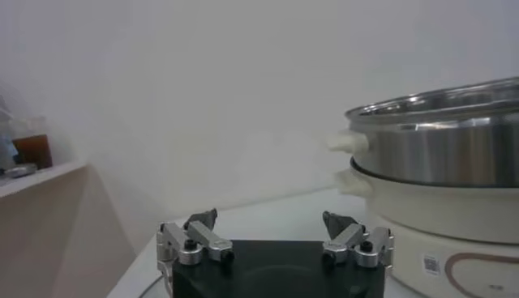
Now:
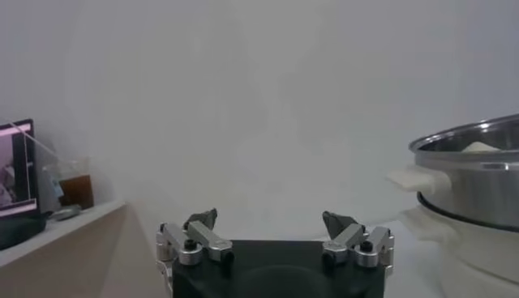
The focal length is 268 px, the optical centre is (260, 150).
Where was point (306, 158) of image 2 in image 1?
[265, 125]
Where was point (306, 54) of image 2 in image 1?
[269, 21]
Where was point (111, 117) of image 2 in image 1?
[68, 76]
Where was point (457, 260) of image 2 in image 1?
[373, 212]
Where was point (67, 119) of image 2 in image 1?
[19, 75]
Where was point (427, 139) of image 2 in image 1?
[365, 109]
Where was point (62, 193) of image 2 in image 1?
[16, 152]
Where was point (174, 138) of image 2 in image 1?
[135, 100]
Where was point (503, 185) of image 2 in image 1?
[404, 145]
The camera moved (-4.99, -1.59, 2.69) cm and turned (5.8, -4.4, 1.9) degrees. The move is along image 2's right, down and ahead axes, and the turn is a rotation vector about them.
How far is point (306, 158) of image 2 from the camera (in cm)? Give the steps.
Same point in image 1: (265, 125)
Lens distortion: small
Corrected for the turn = (265, 125) rotated by (-5.8, 4.4, -1.9) degrees = (285, 152)
Disparity in x = 285 - 306 = -21 px
Pixels from centre = 285 - 260 = 25 px
Depth = (focal length · move right - pixels from centre · move ahead) / disparity = (268 · (-4.99) - 25 · 2.69) / (-21) = (-1337.32 - 67.25) / (-21) = -1404.57 / (-21) = 66.9 cm
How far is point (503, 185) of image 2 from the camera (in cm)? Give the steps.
Same point in image 1: (404, 145)
Lens distortion: small
Corrected for the turn = (404, 145) rotated by (-5.8, 4.4, -1.9) degrees = (432, 167)
Disparity in x = 432 - 503 = -71 px
Pixels from centre = 432 - 260 = 172 px
Depth = (focal length · move right - pixels from centre · move ahead) / disparity = (268 · (-4.99) - 172 · 2.69) / (-71) = (-1337.32 - 462.68) / (-71) = -1800 / (-71) = 25.4 cm
